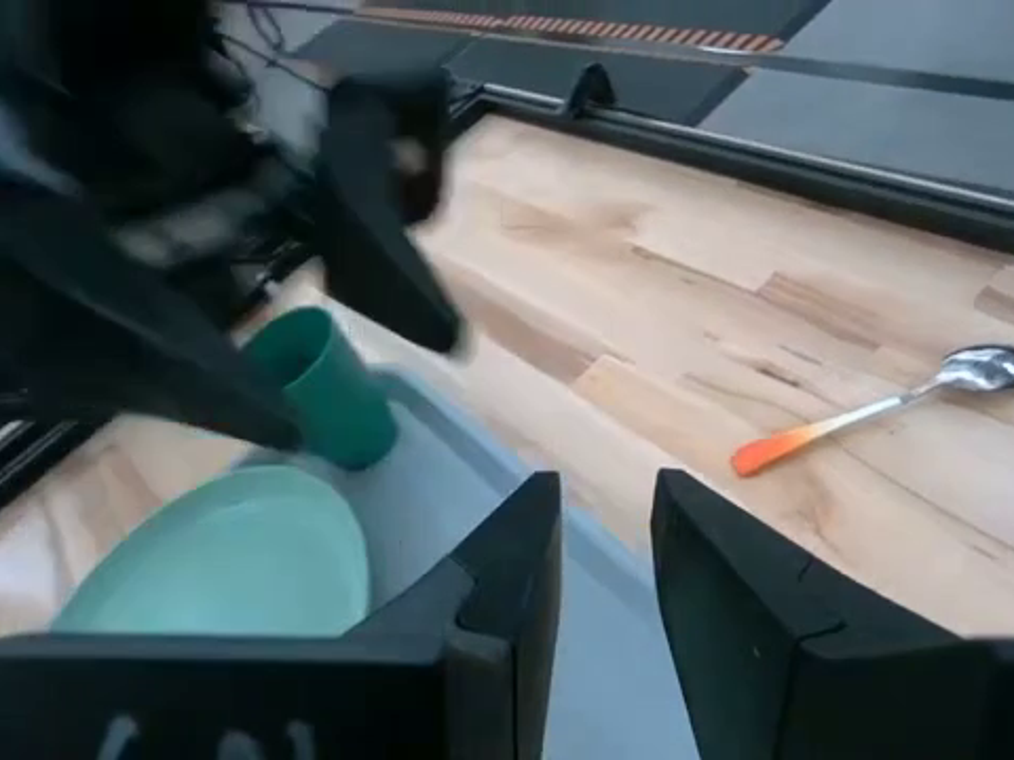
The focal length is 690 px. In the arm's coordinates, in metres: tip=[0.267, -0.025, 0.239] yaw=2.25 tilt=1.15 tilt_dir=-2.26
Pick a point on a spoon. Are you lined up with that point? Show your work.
Spoon: at (983, 368)
Going straight down, the gripper lands: below the picture
Offset right in the picture ~ 0.141 m
Offset up in the picture ~ 0.197 m
Picture right, in the arm's axes = (cos(yaw), sin(yaw)) = (cos(2.25), sin(2.25)) = (-0.628, 0.778)
Picture up, in the arm's axes = (-sin(yaw), cos(yaw)) = (-0.778, -0.628)
Move = offset right * picture right + offset up * picture up = 0.141 * (-0.628, 0.778) + 0.197 * (-0.778, -0.628) = (-0.242, -0.014) m
New position = tip + move = (0.267, -0.025) + (-0.242, -0.014) = (0.025, -0.039) m
Length of the move = sqrt((-0.242)**2 + (-0.014)**2) = 0.242 m
Lined up (within 0.02 m)? 0.242 >= 0.02, so no
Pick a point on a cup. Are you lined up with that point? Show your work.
Cup: at (296, 347)
Going straight down, the gripper lands: below the picture
Offset right in the picture ~ -0.266 m
Offset up in the picture ~ 0.283 m
Picture right, in the arm's axes = (cos(yaw), sin(yaw)) = (cos(2.25), sin(2.25)) = (-0.628, 0.778)
Picture up, in the arm's axes = (-sin(yaw), cos(yaw)) = (-0.778, -0.628)
Move = offset right * picture right + offset up * picture up = -0.266 * (-0.628, 0.778) + 0.283 * (-0.778, -0.628) = (-0.053, -0.385) m
New position = tip + move = (0.267, -0.025) + (-0.053, -0.385) = (0.214, -0.410) m
Length of the move = sqrt((-0.053)**2 + (-0.385)**2) = 0.389 m
Lined up (within 0.02 m)? 0.389 >= 0.02, so no
